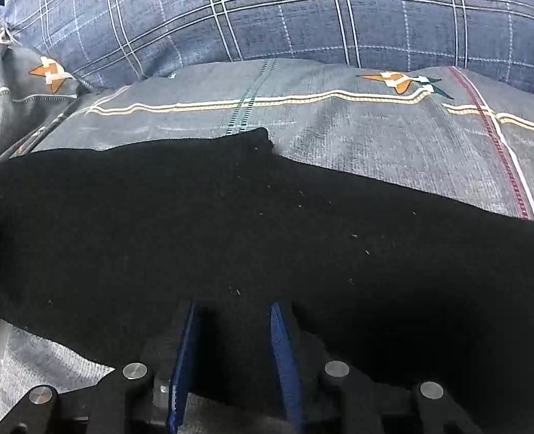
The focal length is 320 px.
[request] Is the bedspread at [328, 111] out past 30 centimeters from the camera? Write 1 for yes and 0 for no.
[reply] 0
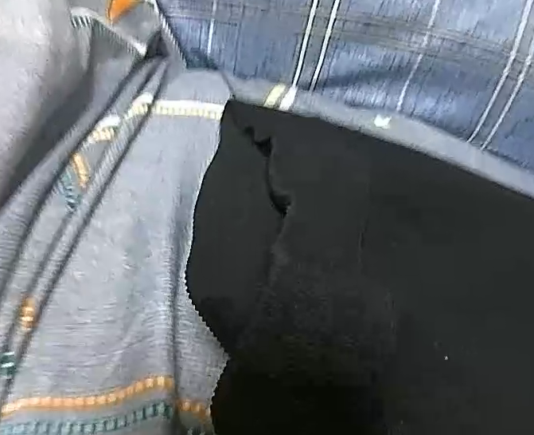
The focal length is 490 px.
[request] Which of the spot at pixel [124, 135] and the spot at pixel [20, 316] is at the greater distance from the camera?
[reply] The spot at pixel [124, 135].
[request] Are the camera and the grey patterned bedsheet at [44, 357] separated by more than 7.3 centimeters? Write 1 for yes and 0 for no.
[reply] 1
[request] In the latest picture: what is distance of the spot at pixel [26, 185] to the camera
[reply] About 19.3 centimeters.
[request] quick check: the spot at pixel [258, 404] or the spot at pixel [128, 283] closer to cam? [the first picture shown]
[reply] The spot at pixel [258, 404].
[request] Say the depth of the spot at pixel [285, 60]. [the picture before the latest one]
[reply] About 36.2 centimeters.
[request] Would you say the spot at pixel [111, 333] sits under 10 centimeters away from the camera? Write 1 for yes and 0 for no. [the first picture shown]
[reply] 0
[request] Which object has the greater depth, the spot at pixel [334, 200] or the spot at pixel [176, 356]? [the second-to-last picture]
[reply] The spot at pixel [334, 200].
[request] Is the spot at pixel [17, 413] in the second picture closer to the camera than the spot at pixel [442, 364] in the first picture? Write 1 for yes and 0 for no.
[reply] 0
